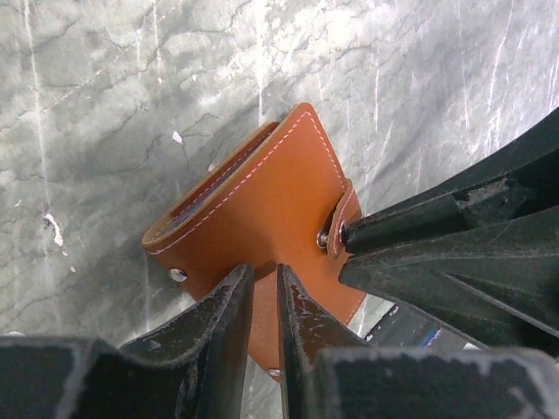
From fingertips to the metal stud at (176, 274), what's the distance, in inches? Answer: Around 1.5 inches
